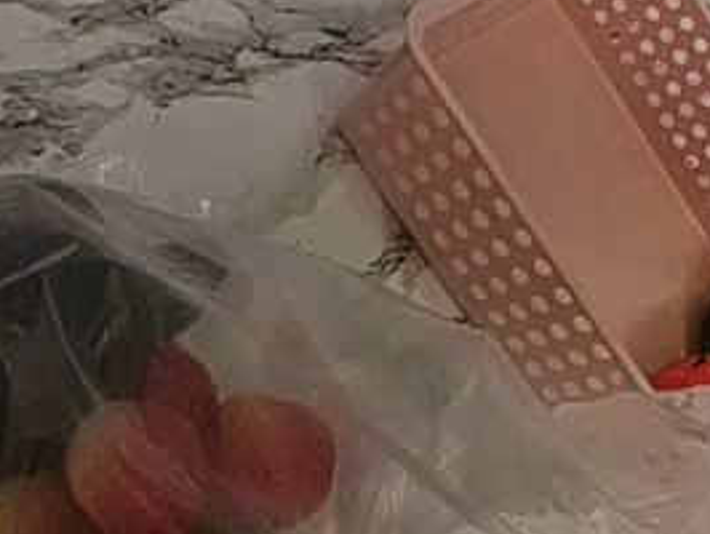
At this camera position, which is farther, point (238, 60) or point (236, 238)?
point (238, 60)

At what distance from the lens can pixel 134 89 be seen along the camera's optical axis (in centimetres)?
37.2

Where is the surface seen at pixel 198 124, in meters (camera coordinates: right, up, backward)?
(-0.068, 0.060, -0.382)

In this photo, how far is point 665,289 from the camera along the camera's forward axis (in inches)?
19.58

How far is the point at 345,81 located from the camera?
0.43m

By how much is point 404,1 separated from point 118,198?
0.19 metres

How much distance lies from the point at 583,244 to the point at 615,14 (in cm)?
14.0

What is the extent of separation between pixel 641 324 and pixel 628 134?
119 mm

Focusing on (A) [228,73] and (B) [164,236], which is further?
(A) [228,73]

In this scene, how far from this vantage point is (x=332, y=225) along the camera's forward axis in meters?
0.40

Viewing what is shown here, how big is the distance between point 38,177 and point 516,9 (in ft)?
0.91

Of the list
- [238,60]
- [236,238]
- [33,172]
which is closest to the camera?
[33,172]

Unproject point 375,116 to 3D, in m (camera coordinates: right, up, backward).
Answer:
(0.008, 0.065, -0.387)

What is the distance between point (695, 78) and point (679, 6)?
0.04 m

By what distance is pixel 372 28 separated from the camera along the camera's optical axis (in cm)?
44.3

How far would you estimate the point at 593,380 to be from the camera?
38.1cm

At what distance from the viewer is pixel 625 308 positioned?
1.568 feet

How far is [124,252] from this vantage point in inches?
13.01

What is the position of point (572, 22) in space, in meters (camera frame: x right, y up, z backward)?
(0.128, 0.147, -0.516)

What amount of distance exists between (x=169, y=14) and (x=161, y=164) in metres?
0.07

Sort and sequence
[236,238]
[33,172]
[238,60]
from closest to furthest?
[33,172] → [236,238] → [238,60]

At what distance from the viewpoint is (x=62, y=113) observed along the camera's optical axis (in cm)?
35.3
